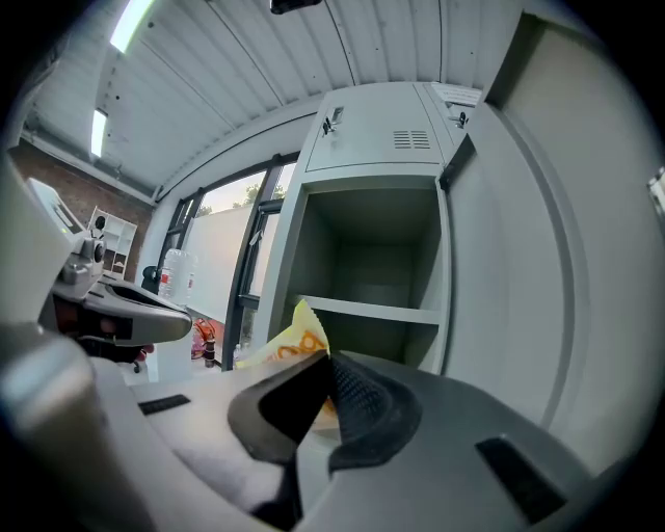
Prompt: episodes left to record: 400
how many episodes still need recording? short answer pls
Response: 400 episodes

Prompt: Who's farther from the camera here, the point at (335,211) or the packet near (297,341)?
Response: point at (335,211)

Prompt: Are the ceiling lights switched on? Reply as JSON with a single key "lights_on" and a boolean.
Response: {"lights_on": true}

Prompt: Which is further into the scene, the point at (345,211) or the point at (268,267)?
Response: point at (345,211)

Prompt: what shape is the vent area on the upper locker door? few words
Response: Roughly rectangular, made of slots

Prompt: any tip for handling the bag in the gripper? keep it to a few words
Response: Grip gently, avoid crushing it

